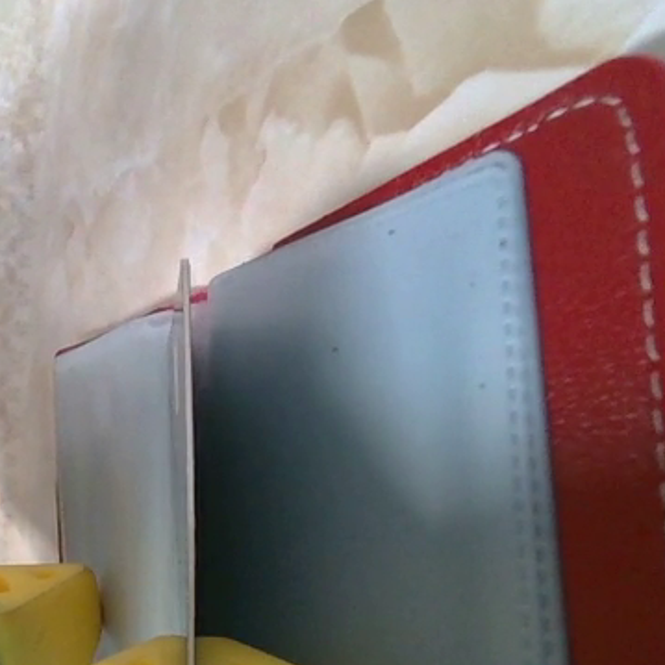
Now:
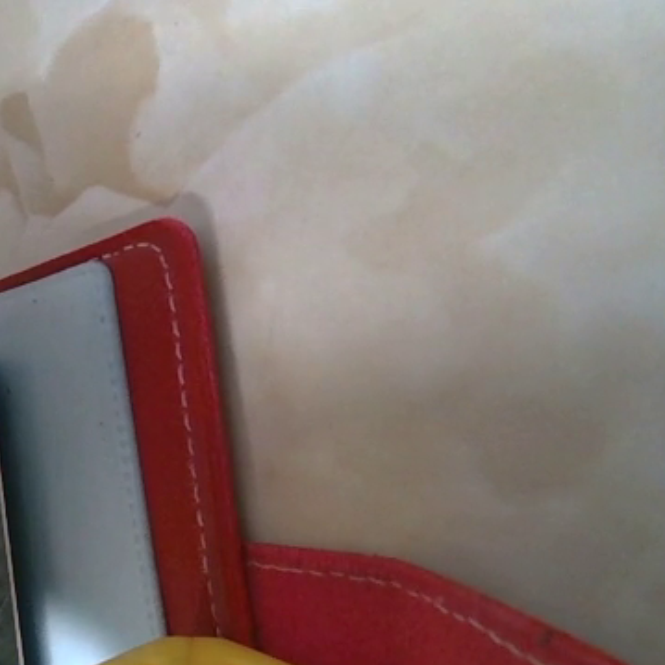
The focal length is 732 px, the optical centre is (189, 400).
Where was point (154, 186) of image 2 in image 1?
[583, 42]
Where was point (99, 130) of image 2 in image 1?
[490, 2]
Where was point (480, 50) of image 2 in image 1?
out of view
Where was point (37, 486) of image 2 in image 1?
[369, 452]
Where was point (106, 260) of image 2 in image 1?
[513, 142]
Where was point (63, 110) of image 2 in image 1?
out of view
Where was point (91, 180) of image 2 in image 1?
[473, 67]
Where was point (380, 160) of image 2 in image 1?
out of view
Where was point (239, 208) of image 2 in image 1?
out of view
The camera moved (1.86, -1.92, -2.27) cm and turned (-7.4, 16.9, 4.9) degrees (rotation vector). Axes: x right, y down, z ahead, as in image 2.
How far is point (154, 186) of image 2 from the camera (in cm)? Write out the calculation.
Match in image 1: (583, 42)
Lens distortion: small
Corrected for the turn = (583, 42) rotated by (7.4, -16.9, -4.9) degrees = (321, -62)
Parallax in y = -62 − 186 = -248 px
Pixels from centre = -62 − 400 = -462 px
Depth = (focal length × move down − pixels from centre × move ahead) / parallax = (732 × (-1.92) − (-462) × (-2.27)) / (-248) = (-1405.44 − 1048.74) / (-248) = -2454.18 / (-248) = 9.9 cm
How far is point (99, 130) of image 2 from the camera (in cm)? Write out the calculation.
Match in image 1: (490, 2)
Lens distortion: small
Corrected for the turn = (490, 2) rotated by (7.4, -16.9, -4.9) degrees = (235, -113)
Parallax in y = -113 − 130 = -243 px
Pixels from centre = -113 − 400 = -513 px
Depth = (focal length × move down − pixels from centre × move ahead) / parallax = (732 × (-1.92) − (-513) × (-2.27)) / (-243) = (-1405.44 − 1164.51) / (-243) = -2569.95 / (-243) = 10.6 cm
